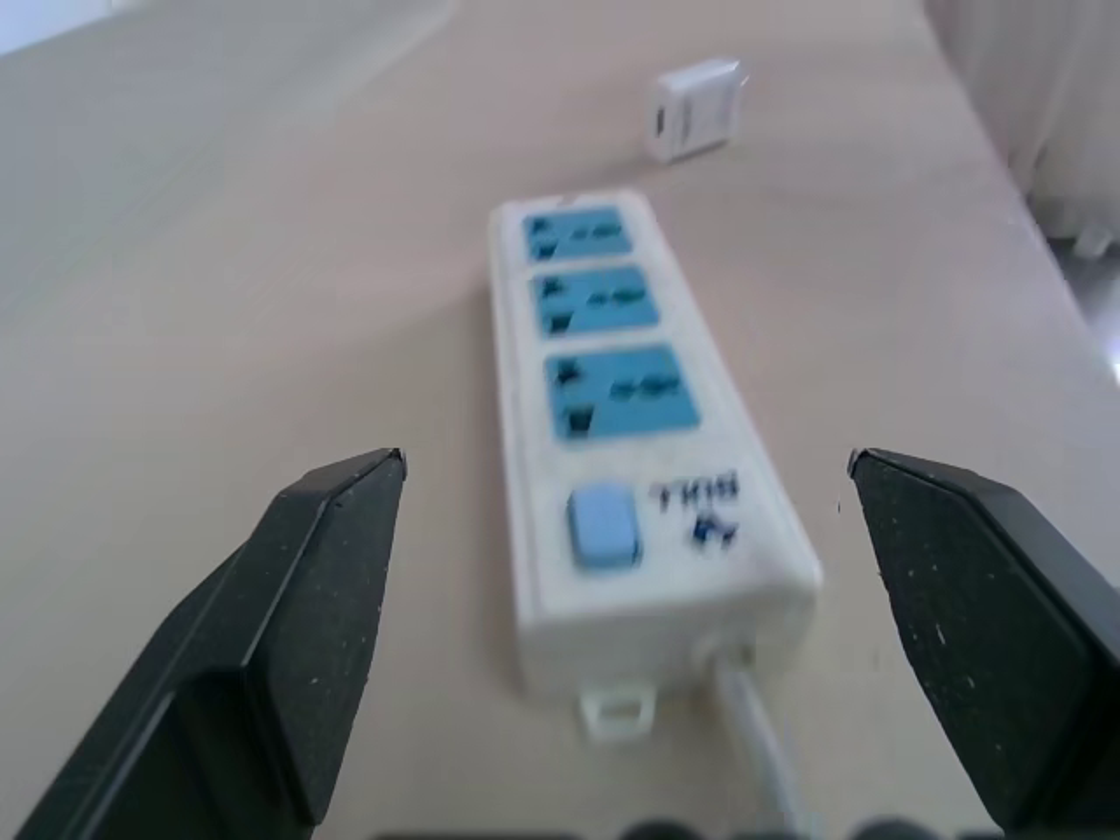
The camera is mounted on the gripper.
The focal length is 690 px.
> Planning a pinch grasp on the strip: how wide is it?
The strip: about 5.5 cm.
> Between the strip and the charger, which is further from where the shot was taken?
The farther one is the charger.
